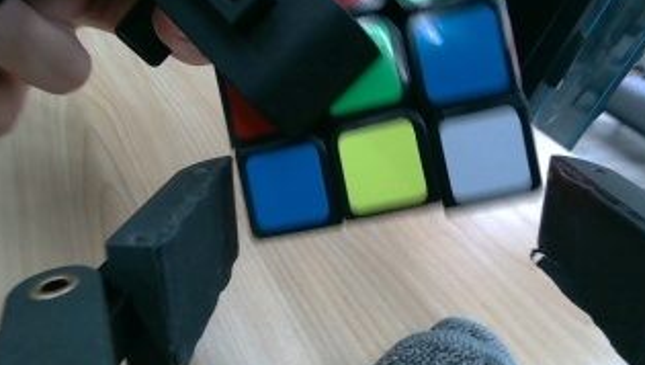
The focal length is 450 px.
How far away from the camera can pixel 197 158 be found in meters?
0.26

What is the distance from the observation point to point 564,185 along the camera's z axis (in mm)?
105

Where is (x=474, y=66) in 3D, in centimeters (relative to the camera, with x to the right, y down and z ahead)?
(2.3, -1.8, 6.6)

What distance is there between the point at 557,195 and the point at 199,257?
87mm

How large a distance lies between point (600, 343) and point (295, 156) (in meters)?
0.25

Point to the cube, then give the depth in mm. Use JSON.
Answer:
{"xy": [385, 66], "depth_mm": 66}

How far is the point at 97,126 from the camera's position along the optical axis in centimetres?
25.7

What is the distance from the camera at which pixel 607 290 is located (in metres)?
0.09

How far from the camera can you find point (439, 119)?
0.07m

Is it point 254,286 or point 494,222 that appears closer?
point 254,286

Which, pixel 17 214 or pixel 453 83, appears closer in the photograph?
pixel 453 83

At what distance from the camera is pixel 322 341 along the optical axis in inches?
7.42

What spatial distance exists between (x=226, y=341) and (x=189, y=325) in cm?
8.8

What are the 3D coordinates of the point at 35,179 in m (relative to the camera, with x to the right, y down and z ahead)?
(-0.131, -0.002, 0.212)

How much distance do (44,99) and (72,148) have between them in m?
0.05

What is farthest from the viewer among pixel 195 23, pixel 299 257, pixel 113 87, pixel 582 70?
pixel 582 70

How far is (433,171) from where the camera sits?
70 millimetres

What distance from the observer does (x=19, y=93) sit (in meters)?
0.14
